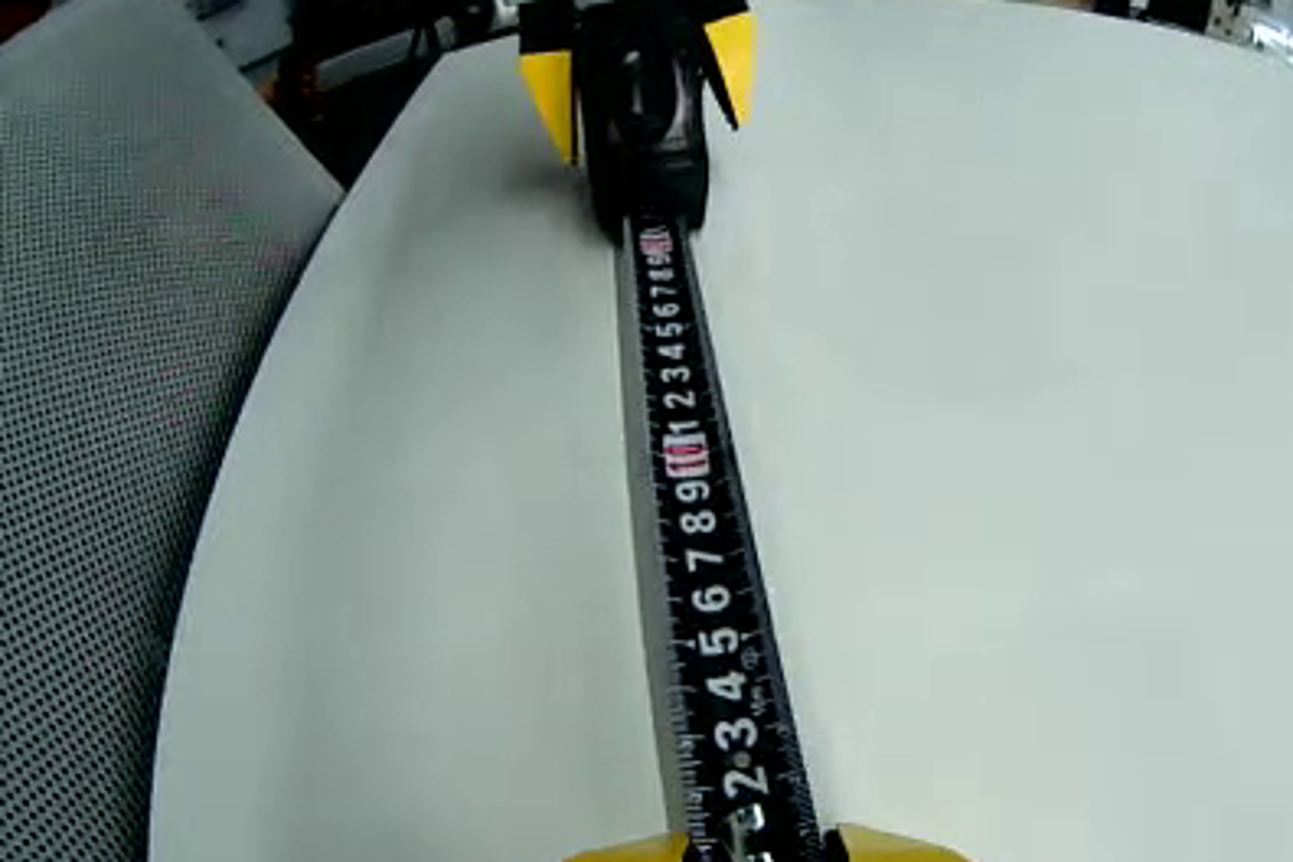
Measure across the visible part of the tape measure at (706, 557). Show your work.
True size: about 2.4 cm
Edges: (646, 571), (751, 548)
Size in the image = sqrt((751 - 646)^2 + (571 - 548)^2) = 107 px
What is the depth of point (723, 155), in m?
0.289
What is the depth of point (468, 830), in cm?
12.9
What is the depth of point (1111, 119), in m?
0.329
